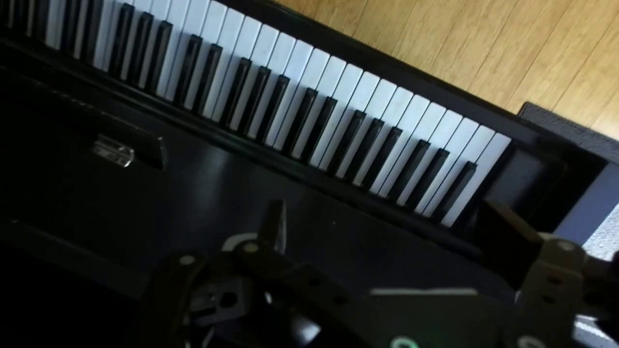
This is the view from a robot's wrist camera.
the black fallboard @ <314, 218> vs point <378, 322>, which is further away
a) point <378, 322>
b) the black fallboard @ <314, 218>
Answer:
b) the black fallboard @ <314, 218>
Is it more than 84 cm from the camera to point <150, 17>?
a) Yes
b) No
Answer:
b) No
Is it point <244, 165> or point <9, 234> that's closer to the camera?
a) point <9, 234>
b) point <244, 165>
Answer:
a) point <9, 234>
